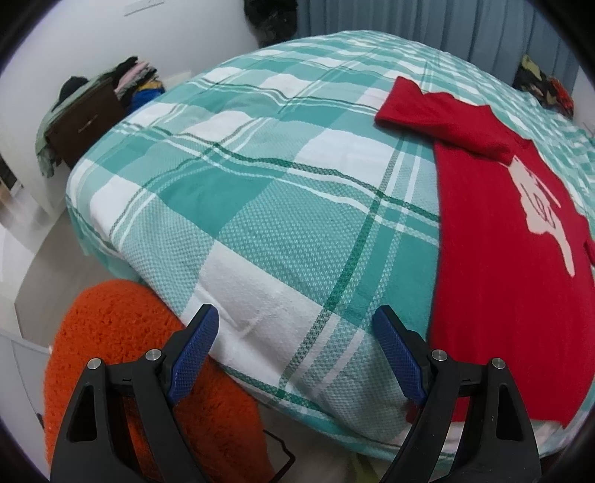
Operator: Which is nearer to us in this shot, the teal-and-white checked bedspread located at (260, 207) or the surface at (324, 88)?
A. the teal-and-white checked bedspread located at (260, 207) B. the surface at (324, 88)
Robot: A
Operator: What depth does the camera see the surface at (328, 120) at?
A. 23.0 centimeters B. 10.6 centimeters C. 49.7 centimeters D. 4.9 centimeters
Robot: A
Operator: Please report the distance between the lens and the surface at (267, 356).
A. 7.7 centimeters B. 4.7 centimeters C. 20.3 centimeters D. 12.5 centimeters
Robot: D
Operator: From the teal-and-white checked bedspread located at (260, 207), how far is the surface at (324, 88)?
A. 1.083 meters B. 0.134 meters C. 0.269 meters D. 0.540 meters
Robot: C
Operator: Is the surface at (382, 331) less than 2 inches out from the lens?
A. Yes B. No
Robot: B
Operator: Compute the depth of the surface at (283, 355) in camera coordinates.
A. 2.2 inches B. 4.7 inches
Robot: B
